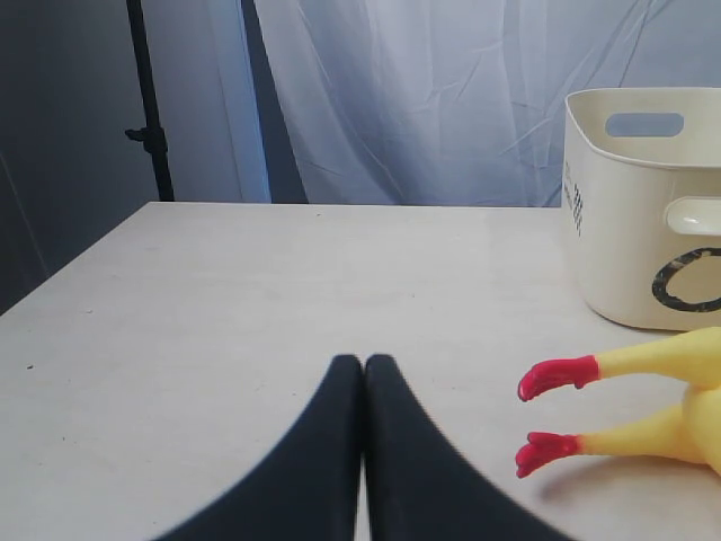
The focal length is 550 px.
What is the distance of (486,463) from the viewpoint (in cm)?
34.6

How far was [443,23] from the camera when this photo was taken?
75.2 cm

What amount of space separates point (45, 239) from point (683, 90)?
139.0 cm

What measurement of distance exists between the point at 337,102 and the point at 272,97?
17.1cm

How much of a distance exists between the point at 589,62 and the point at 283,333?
0.558m

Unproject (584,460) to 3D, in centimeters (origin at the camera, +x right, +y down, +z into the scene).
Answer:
(13.8, 13.2, 34.4)

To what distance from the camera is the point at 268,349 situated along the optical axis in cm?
46.1

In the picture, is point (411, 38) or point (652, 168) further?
point (411, 38)

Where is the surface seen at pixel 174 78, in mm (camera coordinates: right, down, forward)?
(-364, -329, 1100)

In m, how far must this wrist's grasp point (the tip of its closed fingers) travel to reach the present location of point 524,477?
0.239

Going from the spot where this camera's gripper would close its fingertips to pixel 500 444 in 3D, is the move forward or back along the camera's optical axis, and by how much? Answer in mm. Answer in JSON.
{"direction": "forward", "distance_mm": 239}

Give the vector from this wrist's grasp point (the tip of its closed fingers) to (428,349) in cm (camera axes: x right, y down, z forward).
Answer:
(5.5, 5.3, 32.9)

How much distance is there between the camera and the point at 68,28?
43.37 inches

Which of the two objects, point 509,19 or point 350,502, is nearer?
point 350,502

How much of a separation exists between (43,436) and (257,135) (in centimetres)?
80.0

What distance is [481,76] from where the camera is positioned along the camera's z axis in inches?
30.52

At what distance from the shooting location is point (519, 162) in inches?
32.17

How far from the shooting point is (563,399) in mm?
391

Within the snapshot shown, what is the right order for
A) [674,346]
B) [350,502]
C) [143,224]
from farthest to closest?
[143,224] → [674,346] → [350,502]

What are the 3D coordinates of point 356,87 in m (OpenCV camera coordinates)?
(-0.004, -0.246, 0.864)

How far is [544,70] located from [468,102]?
0.108 meters

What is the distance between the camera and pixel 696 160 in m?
0.586

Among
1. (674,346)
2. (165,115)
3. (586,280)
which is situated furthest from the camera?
(165,115)

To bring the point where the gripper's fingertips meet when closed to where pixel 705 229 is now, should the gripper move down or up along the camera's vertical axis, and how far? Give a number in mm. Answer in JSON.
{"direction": "up", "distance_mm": 43}

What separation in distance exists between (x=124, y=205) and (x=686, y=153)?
1.106 m

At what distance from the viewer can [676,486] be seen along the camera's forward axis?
32.4 centimetres

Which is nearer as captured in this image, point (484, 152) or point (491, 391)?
point (491, 391)
